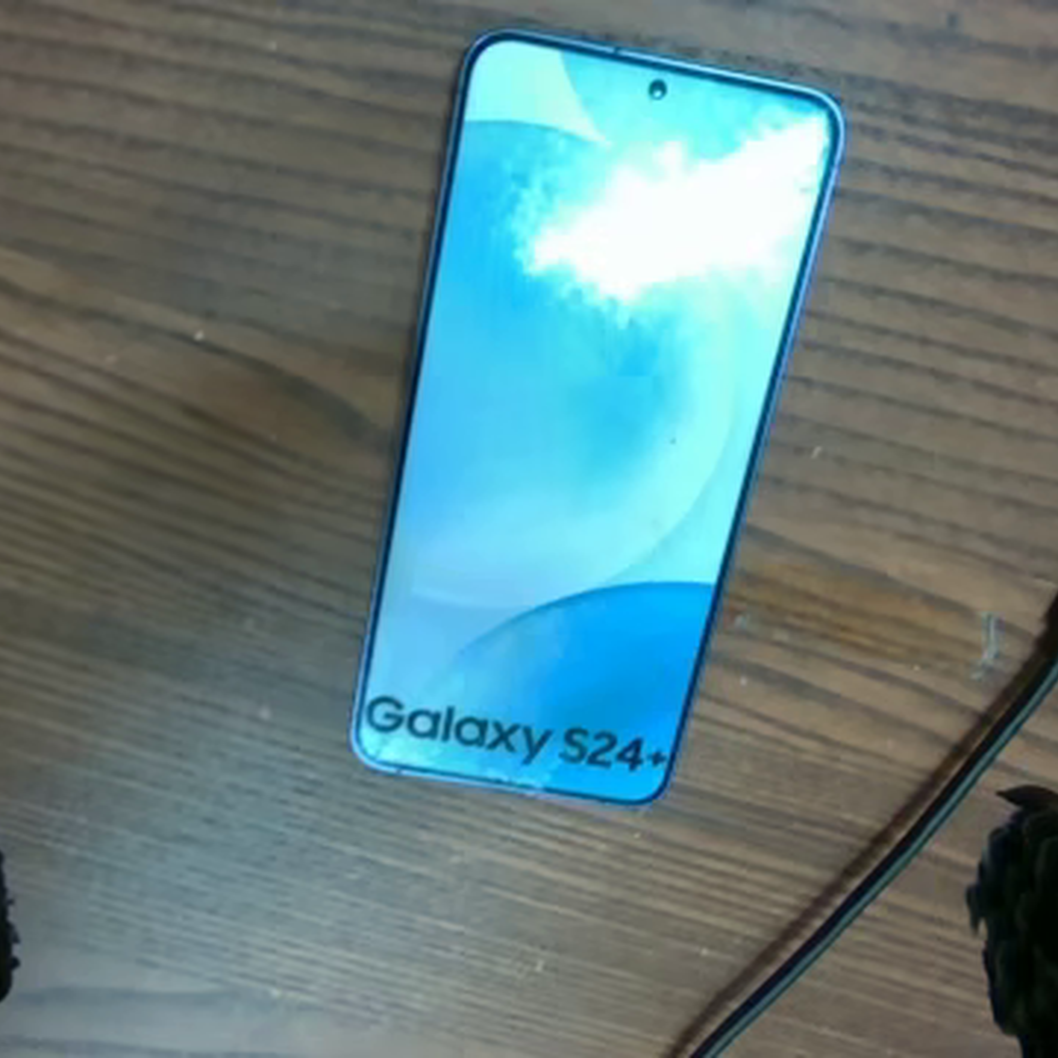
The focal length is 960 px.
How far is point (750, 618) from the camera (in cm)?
22.1
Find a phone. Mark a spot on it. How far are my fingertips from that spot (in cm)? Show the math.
Where the fingertips would meet: at (457, 869), depth ≈ 9.5 cm
Phone: at (636, 163), depth ≈ 18.5 cm
Forward = object depth − fingertip depth = 18.5 − 9.5 = 9.0 cm
Right of the fingertips ≈ 3.4 cm
Down from the fingertips ≈ -10.5 cm
Total distance = √(forward² + right² + down²) = √(9.0² + 3.4² + (-10.5)²) = 14.2 cm
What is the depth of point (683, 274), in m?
0.191
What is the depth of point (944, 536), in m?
0.216
